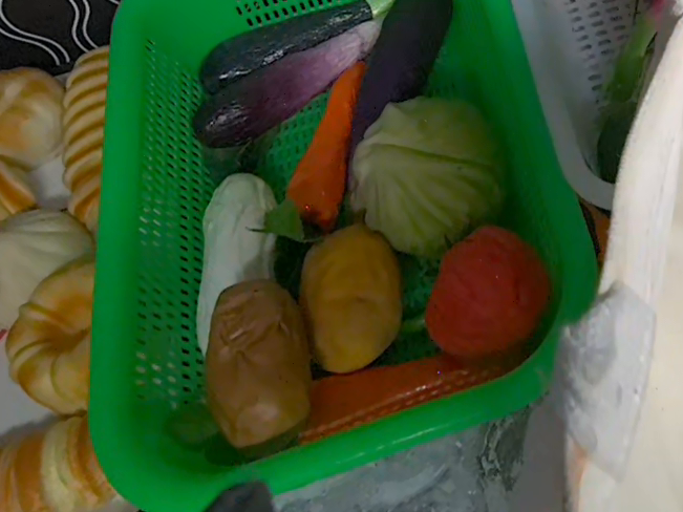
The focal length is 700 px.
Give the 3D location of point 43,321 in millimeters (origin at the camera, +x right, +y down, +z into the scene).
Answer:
(-172, 31, 513)

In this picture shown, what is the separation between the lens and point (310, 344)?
1.446 feet

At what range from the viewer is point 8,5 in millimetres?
610

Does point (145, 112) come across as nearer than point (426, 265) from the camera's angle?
No

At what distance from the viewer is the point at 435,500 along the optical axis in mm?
438

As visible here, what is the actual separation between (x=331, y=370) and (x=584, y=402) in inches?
11.85

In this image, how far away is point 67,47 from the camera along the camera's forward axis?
2.129 ft

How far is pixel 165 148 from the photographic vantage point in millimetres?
516

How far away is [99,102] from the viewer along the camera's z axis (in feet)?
1.894

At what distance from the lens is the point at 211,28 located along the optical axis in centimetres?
57.3

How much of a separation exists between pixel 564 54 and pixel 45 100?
0.396 m

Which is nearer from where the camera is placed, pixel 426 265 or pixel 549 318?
pixel 549 318

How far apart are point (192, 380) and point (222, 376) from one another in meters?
0.068

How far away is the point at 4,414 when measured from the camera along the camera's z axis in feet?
1.790

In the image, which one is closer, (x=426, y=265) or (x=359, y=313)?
(x=359, y=313)

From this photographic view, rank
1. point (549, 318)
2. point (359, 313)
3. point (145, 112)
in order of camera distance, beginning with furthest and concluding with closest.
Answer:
point (145, 112), point (359, 313), point (549, 318)

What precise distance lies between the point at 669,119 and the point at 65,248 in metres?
0.457

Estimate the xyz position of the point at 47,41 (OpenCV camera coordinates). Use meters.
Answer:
(-0.229, -0.169, 0.642)

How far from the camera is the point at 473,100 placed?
1.690 ft

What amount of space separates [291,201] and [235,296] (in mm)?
63

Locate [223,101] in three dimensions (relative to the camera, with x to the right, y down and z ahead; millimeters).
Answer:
(-78, -106, 534)

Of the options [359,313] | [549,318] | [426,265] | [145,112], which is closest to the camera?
[549,318]

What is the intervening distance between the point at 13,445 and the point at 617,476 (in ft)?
1.388
